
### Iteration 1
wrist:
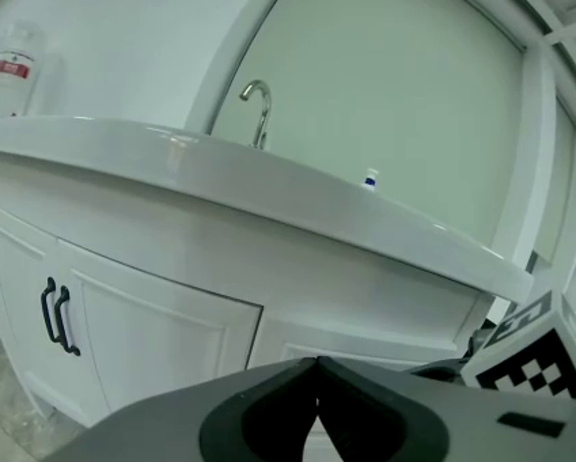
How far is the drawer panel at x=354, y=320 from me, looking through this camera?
8.2 in.

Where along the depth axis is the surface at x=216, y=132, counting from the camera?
I'd say 30.3 in.


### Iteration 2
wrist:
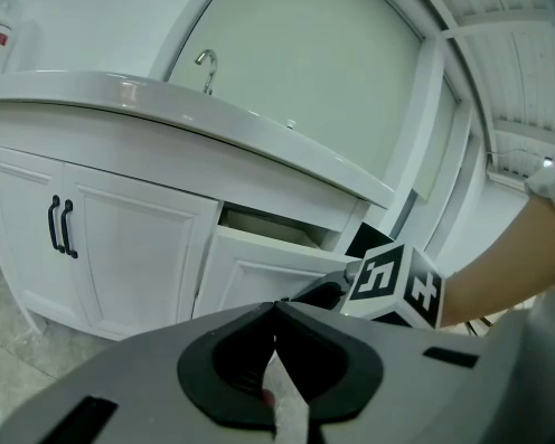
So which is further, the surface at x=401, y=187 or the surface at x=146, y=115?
It's the surface at x=401, y=187.

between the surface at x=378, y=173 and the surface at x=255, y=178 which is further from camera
The surface at x=378, y=173 lies farther out.

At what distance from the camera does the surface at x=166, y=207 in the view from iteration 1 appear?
The surface at x=166, y=207 in the view from iteration 1 sits about 7.6 in away.

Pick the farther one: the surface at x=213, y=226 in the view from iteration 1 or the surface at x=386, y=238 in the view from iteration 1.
The farther one is the surface at x=213, y=226 in the view from iteration 1.

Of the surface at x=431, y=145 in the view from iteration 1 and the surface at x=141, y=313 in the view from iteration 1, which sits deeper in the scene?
Farther: the surface at x=431, y=145 in the view from iteration 1

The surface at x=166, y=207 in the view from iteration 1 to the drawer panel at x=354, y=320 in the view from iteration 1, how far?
About 9.1 in, straight-line.

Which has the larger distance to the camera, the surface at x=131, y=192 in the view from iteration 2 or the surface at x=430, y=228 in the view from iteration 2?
The surface at x=430, y=228 in the view from iteration 2 is further.

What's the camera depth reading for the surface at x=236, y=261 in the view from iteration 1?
Roughly 7.9 in from the viewpoint.

